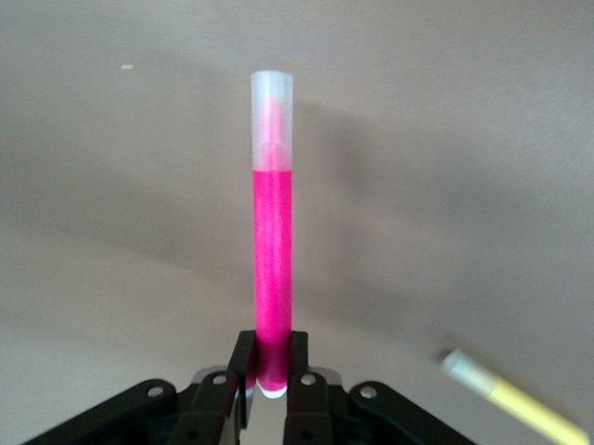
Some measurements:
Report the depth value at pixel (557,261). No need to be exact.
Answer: approx. 9 in
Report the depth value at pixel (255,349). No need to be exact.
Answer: approx. 6 in
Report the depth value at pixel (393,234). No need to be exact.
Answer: approx. 9 in
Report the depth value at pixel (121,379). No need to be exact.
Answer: approx. 11 in
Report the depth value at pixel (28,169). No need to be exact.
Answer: approx. 9 in
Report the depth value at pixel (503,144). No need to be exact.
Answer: approx. 8 in
